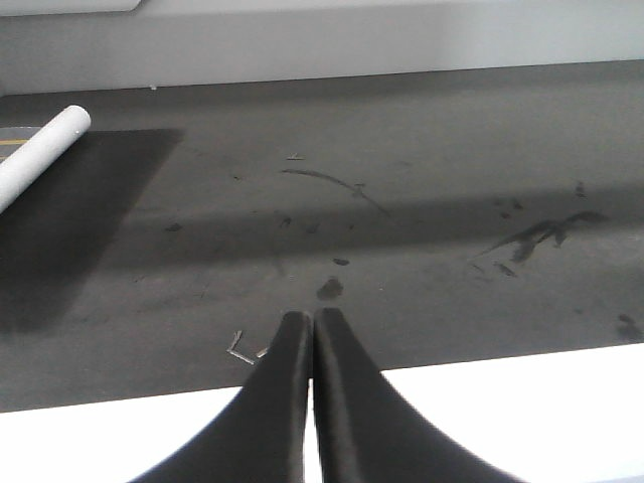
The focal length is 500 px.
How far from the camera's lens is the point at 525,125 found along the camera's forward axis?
0.667 meters

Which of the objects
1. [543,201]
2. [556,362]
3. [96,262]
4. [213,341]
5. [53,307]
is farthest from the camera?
[543,201]

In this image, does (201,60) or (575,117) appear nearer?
(575,117)

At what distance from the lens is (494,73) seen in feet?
2.969

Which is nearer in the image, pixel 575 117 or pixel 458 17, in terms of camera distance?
pixel 575 117

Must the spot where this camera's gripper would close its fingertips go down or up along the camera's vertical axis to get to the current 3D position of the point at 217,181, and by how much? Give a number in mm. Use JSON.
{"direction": "up", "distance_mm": 71}

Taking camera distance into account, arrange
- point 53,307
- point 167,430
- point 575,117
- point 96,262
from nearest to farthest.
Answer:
point 167,430 → point 53,307 → point 96,262 → point 575,117

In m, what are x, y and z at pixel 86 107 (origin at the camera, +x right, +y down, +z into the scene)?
(-0.357, -0.177, 0.788)

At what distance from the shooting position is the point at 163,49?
2.819ft

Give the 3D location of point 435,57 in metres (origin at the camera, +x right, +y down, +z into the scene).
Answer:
(0.228, -0.300, 0.927)

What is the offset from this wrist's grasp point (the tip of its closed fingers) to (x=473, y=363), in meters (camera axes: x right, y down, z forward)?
(0.091, 0.052, 0.162)

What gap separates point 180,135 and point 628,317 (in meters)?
0.544

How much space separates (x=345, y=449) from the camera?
6.5cm

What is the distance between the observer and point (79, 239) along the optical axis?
0.441 metres

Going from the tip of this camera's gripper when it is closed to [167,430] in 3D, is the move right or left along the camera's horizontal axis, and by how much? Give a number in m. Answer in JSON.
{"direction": "left", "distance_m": 0.072}

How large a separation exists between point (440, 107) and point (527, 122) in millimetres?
126

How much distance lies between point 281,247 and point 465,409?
0.685ft

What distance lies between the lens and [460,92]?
810 mm

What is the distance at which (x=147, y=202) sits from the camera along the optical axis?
1.637 feet

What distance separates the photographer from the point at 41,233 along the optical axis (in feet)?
1.480

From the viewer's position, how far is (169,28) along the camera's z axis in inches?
33.24

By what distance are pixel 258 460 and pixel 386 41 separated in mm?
921

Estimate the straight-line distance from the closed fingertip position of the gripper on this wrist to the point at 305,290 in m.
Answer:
0.251

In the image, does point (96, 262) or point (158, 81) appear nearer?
point (96, 262)

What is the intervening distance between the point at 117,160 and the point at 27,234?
0.562 feet

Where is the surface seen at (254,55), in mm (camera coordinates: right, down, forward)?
(-103, -290, 883)

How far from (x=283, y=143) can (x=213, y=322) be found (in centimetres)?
33.9
